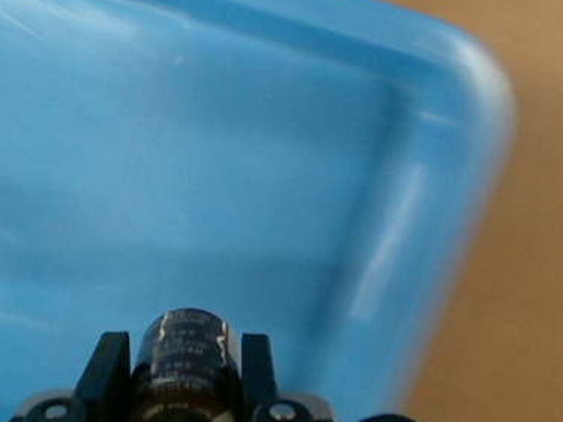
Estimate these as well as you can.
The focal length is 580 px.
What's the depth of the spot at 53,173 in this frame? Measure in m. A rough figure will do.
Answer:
Roughly 0.23 m
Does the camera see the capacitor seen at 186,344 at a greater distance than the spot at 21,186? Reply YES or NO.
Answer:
NO
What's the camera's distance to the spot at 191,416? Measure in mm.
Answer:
Roughly 134 mm
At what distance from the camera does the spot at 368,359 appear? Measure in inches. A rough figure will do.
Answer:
Roughly 10 in
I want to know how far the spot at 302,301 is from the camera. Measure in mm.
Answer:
Roughly 263 mm
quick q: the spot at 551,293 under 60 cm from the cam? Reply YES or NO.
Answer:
YES
